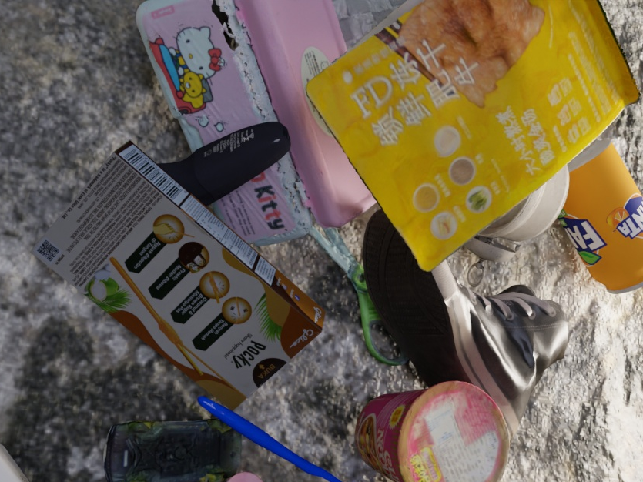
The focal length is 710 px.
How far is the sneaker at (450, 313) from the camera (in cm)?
60.4
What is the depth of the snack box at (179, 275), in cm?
51.3
